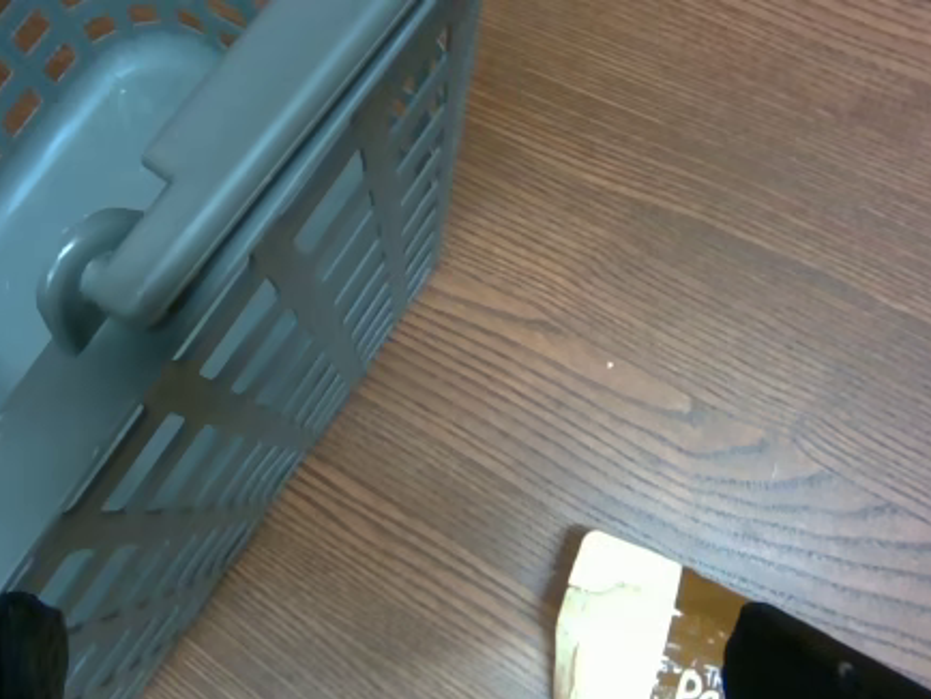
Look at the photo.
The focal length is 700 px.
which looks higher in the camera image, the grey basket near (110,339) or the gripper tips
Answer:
the grey basket near (110,339)
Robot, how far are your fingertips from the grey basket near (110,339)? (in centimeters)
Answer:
around 6.7 centimeters
